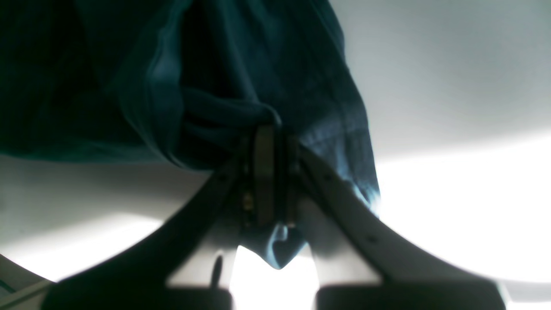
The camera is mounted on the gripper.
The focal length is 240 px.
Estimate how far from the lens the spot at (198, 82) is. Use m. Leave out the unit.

0.139

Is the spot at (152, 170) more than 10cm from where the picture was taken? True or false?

True.

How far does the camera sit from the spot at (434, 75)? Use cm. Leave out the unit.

16.6

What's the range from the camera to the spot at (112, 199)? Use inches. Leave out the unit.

6.9

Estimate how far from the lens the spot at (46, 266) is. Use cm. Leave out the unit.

17.7

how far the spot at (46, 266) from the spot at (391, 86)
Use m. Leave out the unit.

0.290

